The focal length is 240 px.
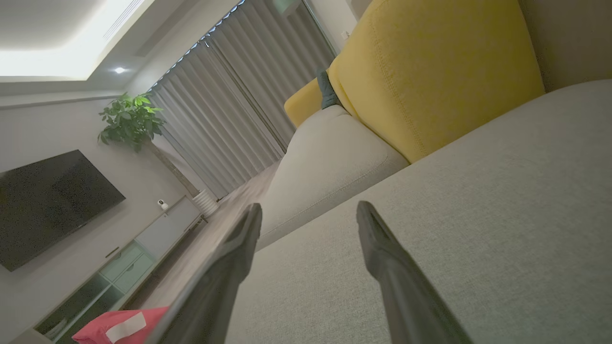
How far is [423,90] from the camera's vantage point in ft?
1.624

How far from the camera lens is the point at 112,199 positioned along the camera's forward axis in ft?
8.517

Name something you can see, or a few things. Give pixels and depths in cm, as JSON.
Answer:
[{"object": "garment", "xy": [119, 325], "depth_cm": 37.2}]

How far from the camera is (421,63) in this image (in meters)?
0.474

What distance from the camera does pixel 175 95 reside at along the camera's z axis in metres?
3.779

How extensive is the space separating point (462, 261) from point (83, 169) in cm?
343.1

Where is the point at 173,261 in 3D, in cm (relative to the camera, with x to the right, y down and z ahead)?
(-153.3, 81.8, 270.6)

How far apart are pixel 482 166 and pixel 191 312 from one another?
1.241 feet

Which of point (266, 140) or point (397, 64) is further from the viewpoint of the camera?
point (266, 140)

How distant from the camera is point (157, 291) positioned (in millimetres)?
2171

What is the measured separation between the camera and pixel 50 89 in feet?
8.733

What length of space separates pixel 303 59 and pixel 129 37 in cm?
231.0

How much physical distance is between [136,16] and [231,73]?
4.211 ft

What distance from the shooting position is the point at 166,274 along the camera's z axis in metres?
2.435

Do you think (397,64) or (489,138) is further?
(397,64)

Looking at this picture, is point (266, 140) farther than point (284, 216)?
Yes

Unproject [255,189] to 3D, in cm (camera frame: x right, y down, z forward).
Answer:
(-69.2, -1.8, 323.0)

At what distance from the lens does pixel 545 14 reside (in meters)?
0.412
